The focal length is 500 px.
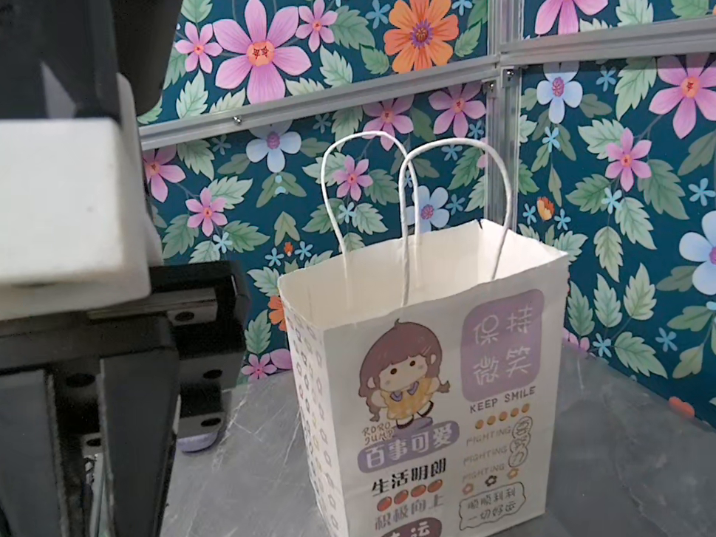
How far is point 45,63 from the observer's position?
6.2 cm

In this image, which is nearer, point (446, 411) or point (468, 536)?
point (446, 411)

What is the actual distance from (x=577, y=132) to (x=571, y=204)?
9.4 cm

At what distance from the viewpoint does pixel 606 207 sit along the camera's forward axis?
772 millimetres

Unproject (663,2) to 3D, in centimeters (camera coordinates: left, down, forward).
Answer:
(-31.6, -26.4, 65.0)

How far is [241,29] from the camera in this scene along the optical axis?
0.70 metres

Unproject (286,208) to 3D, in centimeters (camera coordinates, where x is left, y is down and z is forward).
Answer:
(11.9, -8.9, 80.5)

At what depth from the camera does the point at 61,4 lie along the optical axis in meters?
0.07

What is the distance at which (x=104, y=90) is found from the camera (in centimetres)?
6.5

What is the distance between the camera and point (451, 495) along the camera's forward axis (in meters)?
0.48

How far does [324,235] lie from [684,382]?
507mm

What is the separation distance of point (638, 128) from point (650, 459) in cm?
36.5

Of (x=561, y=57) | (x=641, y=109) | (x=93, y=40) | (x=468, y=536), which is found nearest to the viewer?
(x=93, y=40)

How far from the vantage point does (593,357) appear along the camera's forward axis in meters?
0.83

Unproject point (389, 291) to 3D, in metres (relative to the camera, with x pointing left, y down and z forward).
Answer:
(-0.026, 0.022, 0.504)

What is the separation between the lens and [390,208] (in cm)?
87.9

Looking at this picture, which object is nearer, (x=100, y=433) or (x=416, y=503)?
(x=100, y=433)

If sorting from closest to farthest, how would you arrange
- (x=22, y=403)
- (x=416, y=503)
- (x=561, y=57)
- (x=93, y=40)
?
(x=93, y=40)
(x=22, y=403)
(x=416, y=503)
(x=561, y=57)

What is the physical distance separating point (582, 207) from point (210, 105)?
0.55 meters

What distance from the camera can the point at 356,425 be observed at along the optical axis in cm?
39.9

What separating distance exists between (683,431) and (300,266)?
1.744ft

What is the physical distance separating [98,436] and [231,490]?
0.52m
